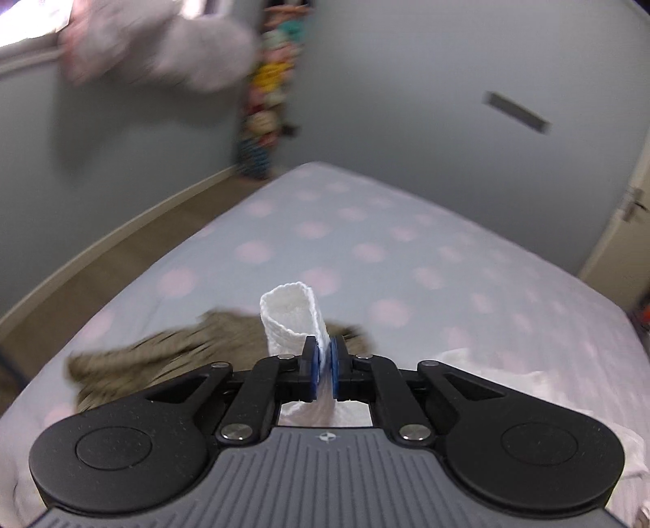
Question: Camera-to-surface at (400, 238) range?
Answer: 0.78 m

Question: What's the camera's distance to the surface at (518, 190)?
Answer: 1.52 m

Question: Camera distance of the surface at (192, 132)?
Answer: 1.31 m

